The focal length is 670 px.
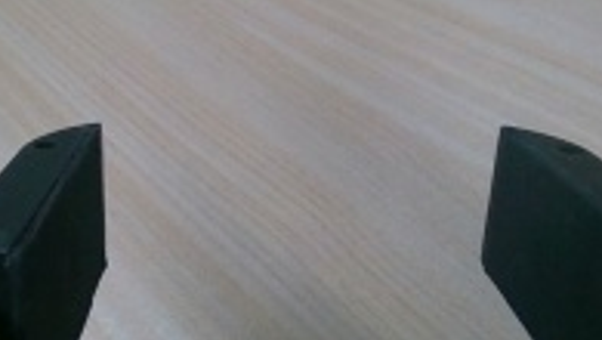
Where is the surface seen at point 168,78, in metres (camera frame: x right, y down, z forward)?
(-0.036, -0.025, 0.177)

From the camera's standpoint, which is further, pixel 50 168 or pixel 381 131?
pixel 381 131

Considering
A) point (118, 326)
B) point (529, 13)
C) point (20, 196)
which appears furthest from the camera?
point (529, 13)

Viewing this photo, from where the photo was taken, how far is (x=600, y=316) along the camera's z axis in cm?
7.9

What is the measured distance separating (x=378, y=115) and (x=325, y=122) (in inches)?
0.50

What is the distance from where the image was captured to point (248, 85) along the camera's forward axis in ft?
0.565

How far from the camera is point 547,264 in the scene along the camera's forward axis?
8.9 cm

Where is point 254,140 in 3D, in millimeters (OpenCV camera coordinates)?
(-12, -7, 164)

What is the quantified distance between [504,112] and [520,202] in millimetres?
70

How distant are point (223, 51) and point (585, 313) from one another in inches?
4.76

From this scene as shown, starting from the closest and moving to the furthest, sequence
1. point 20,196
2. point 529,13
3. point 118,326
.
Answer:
point 20,196 → point 118,326 → point 529,13

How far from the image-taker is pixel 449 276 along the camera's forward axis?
5.63 inches

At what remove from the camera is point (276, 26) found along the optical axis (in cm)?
18.1

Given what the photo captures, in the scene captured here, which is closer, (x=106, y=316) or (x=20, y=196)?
(x=20, y=196)

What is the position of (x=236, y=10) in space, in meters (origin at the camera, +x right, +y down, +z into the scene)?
(-0.018, -0.045, 0.185)

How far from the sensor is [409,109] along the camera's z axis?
16.4 centimetres

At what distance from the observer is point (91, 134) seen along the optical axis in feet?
0.311

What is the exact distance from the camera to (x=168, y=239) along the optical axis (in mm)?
154

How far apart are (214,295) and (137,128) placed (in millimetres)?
50

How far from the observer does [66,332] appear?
0.270ft

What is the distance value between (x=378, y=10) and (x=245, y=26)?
0.036 m

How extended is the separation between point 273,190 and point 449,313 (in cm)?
4.6

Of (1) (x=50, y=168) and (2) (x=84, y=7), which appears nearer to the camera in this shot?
(1) (x=50, y=168)
